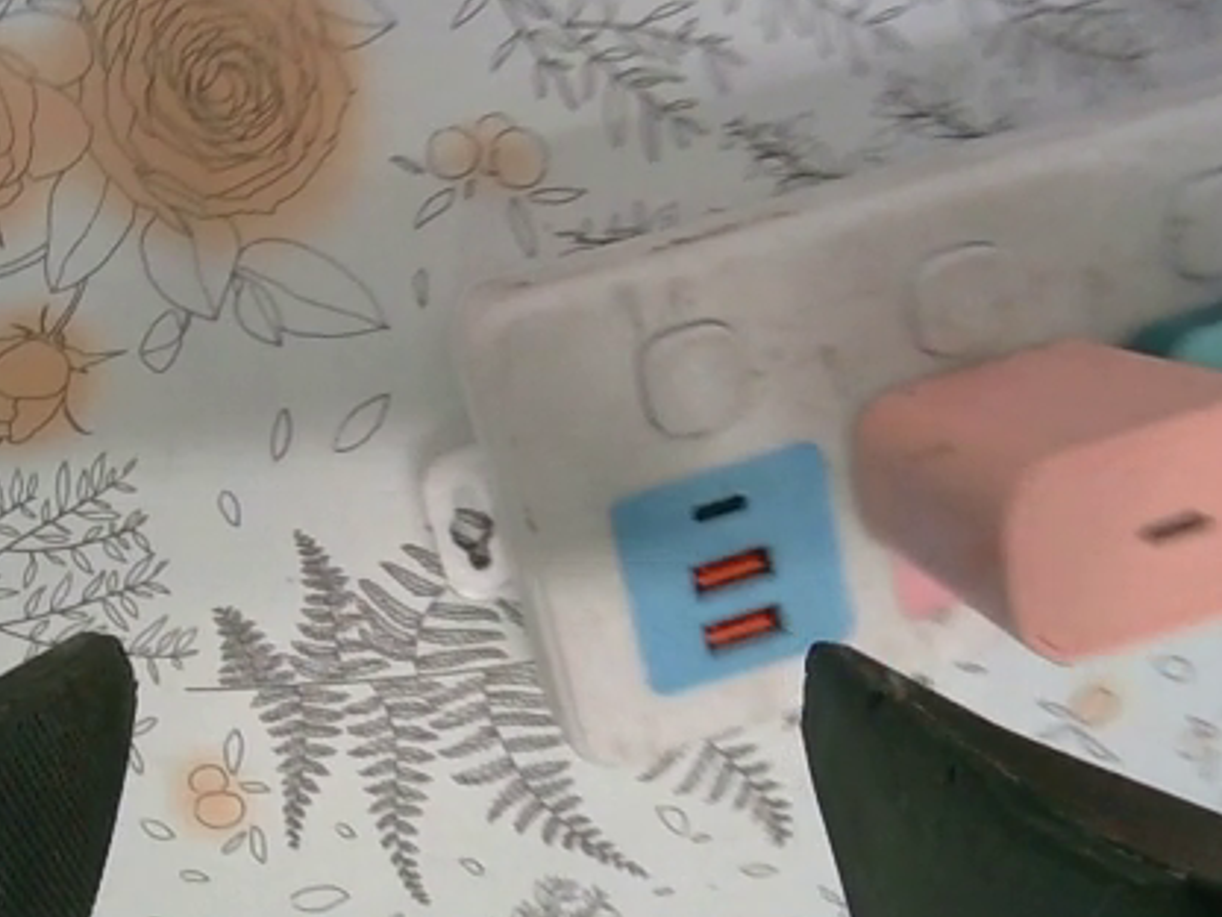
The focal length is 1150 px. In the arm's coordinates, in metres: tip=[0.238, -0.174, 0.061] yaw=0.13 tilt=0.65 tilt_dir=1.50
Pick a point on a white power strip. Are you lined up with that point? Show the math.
White power strip: pixel (677, 354)
Where the gripper would land if it went straight down: (418, 551)
Offset right in the image ≈ 0.034 m
Offset up in the image ≈ 0.037 m
Image right, in the arm's axes = (cos(yaw), sin(yaw)) = (cos(0.13), sin(0.13)) = (0.992, 0.130)
Image up, in the arm's axes = (-sin(yaw), cos(yaw)) = (-0.130, 0.992)
Move = offset right × image right + offset up × image up = 0.034 × (0.992, 0.130) + 0.037 × (-0.130, 0.992) = (0.029, 0.041) m
Target = tip + move = (0.238, -0.174) + (0.029, 0.041) = (0.267, -0.133) m
Distance to move = √(0.029² + 0.041²) = 0.050 m
Lined up (within 0.02 m)? 0.050 ≥ 0.02, so no
